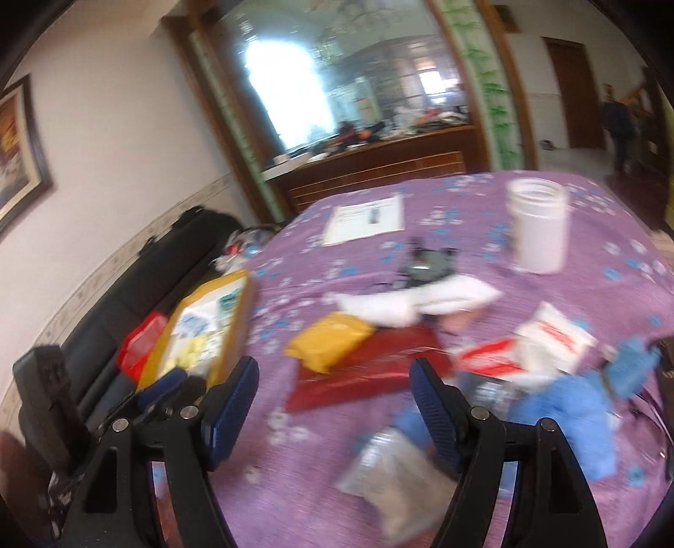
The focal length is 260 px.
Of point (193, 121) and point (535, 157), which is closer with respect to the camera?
point (535, 157)

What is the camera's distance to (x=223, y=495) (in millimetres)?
185

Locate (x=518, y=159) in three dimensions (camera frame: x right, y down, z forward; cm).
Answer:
(96.3, -67.9, 95.3)

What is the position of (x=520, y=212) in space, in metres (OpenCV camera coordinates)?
(0.226, -0.095, 0.240)

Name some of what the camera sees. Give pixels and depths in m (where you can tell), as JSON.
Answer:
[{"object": "clear bag", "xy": [396, 476]}, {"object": "white jar", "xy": [537, 224], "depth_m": 0.225}, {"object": "black sofa", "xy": [139, 287], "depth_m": 1.035}, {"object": "round table", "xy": [295, 485], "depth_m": 0.183}, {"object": "red packet", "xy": [362, 375], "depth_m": 0.227}]

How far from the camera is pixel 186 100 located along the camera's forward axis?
1.304 metres

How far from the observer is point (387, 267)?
1.324ft

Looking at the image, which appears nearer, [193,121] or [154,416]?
[154,416]

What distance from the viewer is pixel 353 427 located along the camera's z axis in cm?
21.6

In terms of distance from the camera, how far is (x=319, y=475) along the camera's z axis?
18.5 centimetres

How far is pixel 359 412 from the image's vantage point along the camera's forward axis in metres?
0.227

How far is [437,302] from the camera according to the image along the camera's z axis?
0.240 m

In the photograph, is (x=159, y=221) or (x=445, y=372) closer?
(x=445, y=372)

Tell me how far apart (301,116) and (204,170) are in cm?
80.6

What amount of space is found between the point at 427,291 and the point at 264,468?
0.244 metres

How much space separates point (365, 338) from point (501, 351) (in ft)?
0.460

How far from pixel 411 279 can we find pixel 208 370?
0.900 feet

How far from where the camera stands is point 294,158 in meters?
1.336
